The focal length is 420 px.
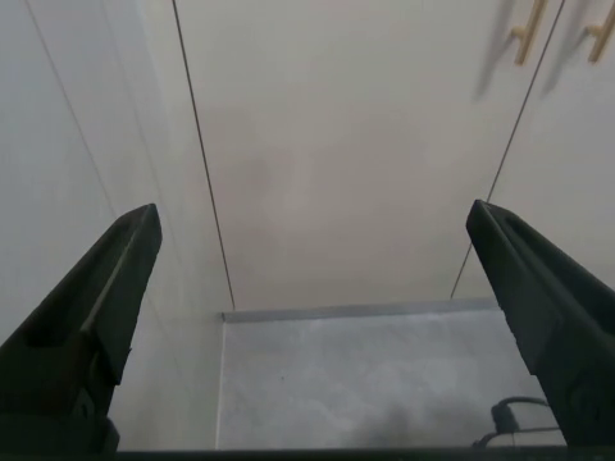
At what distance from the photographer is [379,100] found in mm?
498

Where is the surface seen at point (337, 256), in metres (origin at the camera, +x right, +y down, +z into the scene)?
(0.049, 0.043, 0.691)

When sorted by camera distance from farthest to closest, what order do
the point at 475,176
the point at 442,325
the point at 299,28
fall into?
the point at 442,325 > the point at 475,176 > the point at 299,28

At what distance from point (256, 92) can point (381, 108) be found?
0.15 meters

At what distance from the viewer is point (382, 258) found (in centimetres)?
70.4

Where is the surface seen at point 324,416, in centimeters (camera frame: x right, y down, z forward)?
(3.0, 32.6, 72.3)

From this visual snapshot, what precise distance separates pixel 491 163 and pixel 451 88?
0.457 feet

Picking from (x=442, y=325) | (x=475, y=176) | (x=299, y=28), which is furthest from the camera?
(x=442, y=325)

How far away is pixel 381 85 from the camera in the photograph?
48.3 centimetres

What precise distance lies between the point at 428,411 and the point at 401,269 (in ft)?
0.85

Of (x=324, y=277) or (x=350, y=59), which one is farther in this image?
(x=324, y=277)

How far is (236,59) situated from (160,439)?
15.92 inches

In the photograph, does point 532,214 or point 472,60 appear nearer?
point 472,60

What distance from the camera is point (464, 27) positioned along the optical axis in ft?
1.46

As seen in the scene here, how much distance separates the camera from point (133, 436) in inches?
13.24

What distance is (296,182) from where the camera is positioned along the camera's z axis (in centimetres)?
57.3

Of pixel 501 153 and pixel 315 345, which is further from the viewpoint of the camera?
pixel 315 345

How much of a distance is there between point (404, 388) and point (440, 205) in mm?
353

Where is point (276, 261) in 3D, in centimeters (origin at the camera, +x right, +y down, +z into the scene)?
(-5.2, 5.1, 68.2)

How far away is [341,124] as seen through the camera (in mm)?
515

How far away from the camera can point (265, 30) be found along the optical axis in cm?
42.9

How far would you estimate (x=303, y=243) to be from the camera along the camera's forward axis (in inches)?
25.80

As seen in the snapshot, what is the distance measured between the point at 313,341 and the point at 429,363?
0.735ft
